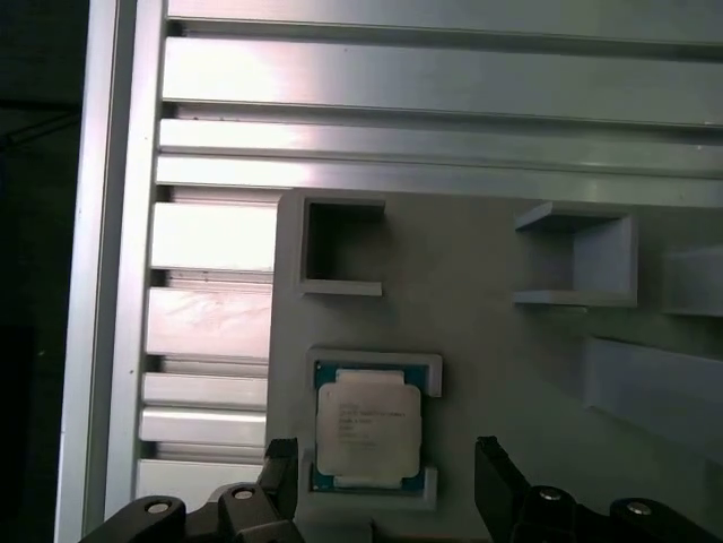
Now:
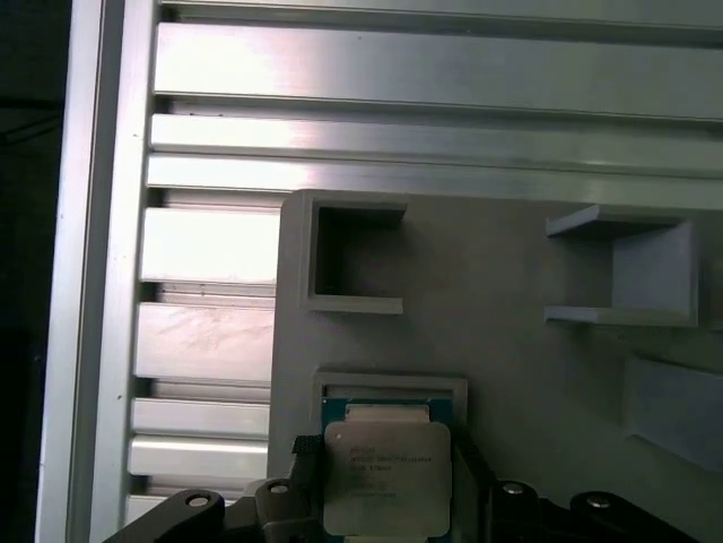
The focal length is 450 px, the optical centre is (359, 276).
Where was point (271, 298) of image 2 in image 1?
[268, 283]
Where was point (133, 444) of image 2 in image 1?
[144, 413]
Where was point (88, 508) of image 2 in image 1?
[104, 471]
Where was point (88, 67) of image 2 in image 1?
[104, 76]
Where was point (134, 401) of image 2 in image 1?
[145, 375]
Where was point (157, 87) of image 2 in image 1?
[165, 95]
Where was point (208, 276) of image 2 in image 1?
[212, 264]
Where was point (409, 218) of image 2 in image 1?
[390, 213]
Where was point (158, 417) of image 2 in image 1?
[167, 390]
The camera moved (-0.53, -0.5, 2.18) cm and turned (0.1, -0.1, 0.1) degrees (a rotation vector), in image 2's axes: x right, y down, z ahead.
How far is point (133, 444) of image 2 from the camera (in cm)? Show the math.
Same point in image 1: (144, 413)
Lens distortion: small
With the camera's turn undone = (144, 413) rotated by (-0.1, 0.1, -0.1) degrees = (145, 414)
Parallax in y = 414 - 444 = -30 px
Pixels from centre = 414 - 276 = 138 px
Depth = (focal length * move down - pixels from centre * move ahead) / parallax = (450 * (-0.5) - 138 * 2.18) / (-30) = (-225 - 300.84) / (-30) = -525.84 / (-30) = 17.5 cm
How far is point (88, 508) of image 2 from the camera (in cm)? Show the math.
Same point in image 1: (104, 471)
Lens distortion: small
With the camera's turn undone = (104, 471) rotated by (-0.1, 0.1, -0.1) degrees = (105, 472)
Parallax in y = 472 - 508 = -36 px
Pixels from centre = 472 - 276 = 196 px
Depth = (focal length * move down - pixels from centre * move ahead) / parallax = (450 * (-0.5) - 196 * 2.18) / (-36) = (-225 - 427.28) / (-36) = -652.28 / (-36) = 18.1 cm
